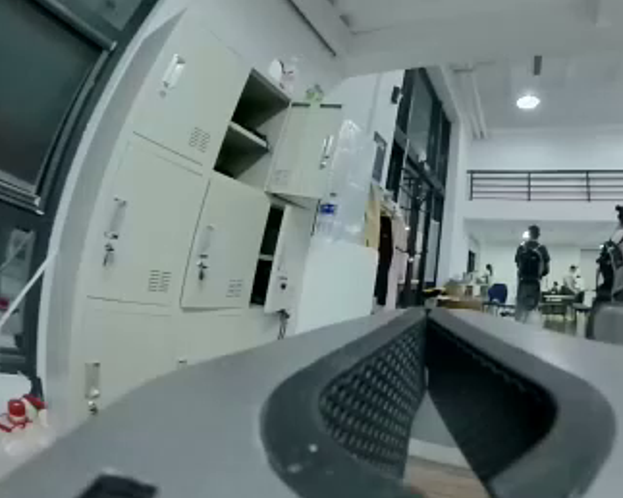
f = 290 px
1. Would you say the spot at pixel (359, 153) is behind the spot at pixel (379, 130), depth-wise, from the camera's view?
No.
2. Would you say the spot at pixel (319, 207) is behind the spot at pixel (471, 267), depth-wise, from the camera's view?
No.
3. Would you say the spot at pixel (571, 280) is behind the spot at pixel (392, 276), depth-wise, from the camera's view?
Yes.
4. The spot at pixel (386, 101) is how far from the camera (metres)?
The depth is 2.66 metres.
5. Measure the straight-line distance from the spot at pixel (571, 280) to the spot at pixel (359, 153). [metres]
Just about 5.53 metres.
6. Find the distance between the spot at pixel (392, 276) and the spot at pixel (471, 267). [metres]
Roughly 4.49 metres.
7. What's the straight distance from the spot at pixel (379, 130) over to the spot at pixel (319, 207) (metres)?
It's about 1.61 metres.
